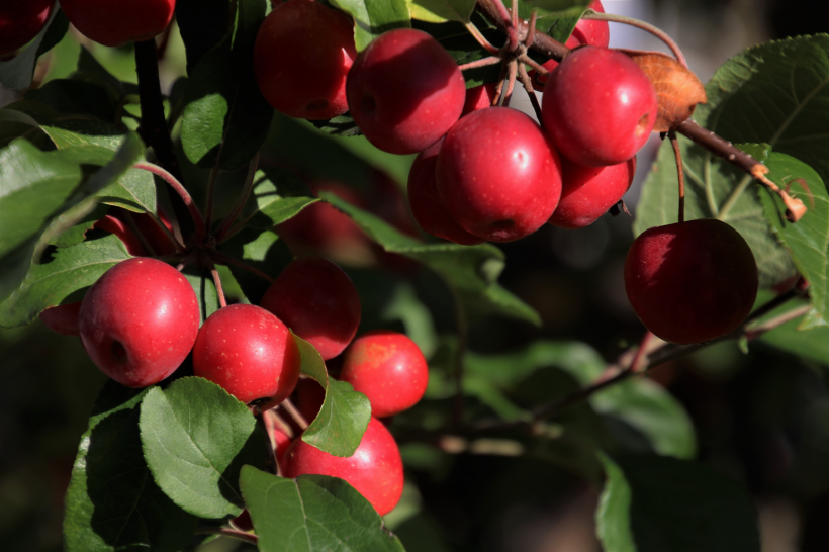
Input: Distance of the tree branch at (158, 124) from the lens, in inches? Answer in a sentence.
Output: From the lens, the tree branch at (158, 124) is about 7.7 in away.
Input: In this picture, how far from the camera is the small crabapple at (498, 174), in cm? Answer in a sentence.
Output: Along the camera's viewing axis, the small crabapple at (498, 174) is 15.5 cm out.
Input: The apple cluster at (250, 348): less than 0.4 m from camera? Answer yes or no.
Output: Yes.
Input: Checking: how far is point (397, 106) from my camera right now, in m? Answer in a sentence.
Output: From the viewpoint of this photo, point (397, 106) is 0.157 m away.
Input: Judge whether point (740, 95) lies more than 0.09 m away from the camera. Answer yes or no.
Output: Yes.
